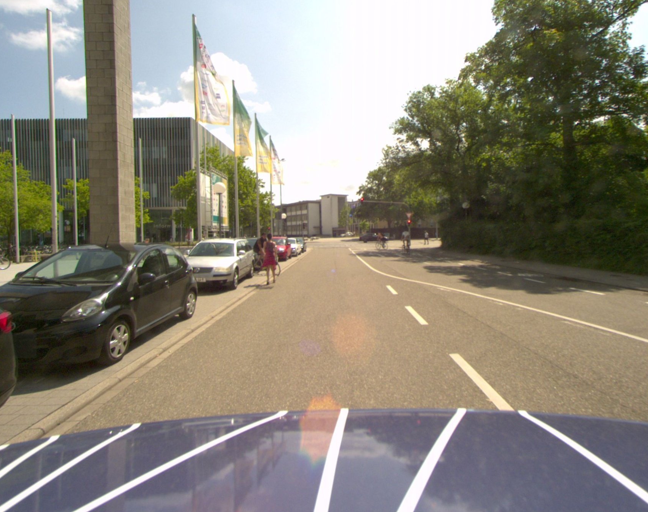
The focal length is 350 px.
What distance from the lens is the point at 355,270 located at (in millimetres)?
15837

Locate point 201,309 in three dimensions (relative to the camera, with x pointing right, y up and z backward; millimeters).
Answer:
(-2806, -1226, -8331)

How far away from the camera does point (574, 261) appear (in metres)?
13.9

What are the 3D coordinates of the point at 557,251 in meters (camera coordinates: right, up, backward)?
(10.59, 0.20, -15.02)

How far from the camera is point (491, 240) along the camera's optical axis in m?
21.0

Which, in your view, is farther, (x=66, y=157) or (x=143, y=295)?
(x=66, y=157)

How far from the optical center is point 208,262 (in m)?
10.3

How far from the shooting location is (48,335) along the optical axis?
13.2 feet

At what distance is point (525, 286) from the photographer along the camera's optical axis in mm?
10227

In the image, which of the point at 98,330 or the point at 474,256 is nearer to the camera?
the point at 98,330

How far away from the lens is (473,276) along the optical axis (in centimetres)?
1272

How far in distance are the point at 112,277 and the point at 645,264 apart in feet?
48.0

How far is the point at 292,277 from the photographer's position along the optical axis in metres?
14.1

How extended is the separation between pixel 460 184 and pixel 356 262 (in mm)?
11988

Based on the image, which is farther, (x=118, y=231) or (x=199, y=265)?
(x=199, y=265)

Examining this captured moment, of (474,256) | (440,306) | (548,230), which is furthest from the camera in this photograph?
(474,256)

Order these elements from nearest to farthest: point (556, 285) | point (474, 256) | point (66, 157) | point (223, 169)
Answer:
point (556, 285) → point (474, 256) → point (223, 169) → point (66, 157)

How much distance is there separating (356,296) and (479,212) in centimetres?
2319

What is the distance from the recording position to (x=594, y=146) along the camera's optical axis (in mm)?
16542

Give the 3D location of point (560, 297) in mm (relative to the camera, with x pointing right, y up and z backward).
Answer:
(5957, -1029, -8416)

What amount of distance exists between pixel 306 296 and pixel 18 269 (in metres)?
19.7

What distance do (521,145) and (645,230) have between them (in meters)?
11.8

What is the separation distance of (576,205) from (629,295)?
9.89m
